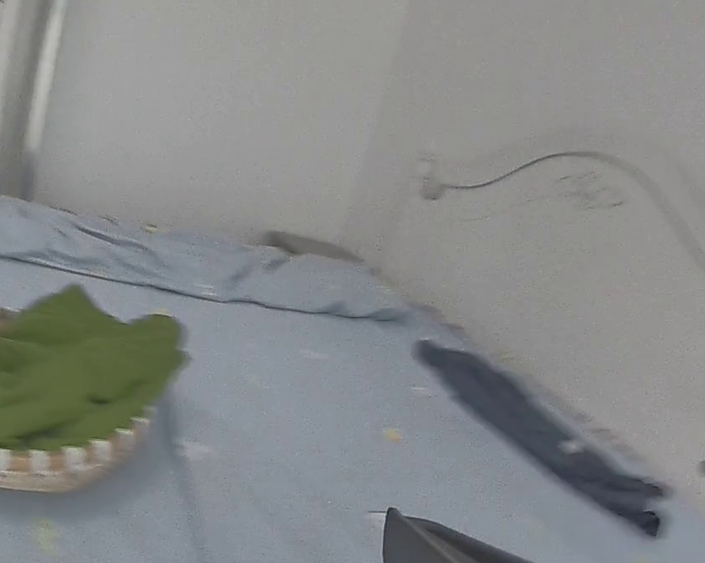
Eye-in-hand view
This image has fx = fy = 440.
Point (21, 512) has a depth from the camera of 0.25 metres.
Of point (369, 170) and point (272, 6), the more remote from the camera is point (369, 170).
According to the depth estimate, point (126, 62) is 1.52 metres from the camera.
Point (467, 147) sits 1.67 metres from the camera.
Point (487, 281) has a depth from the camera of 1.49 metres.
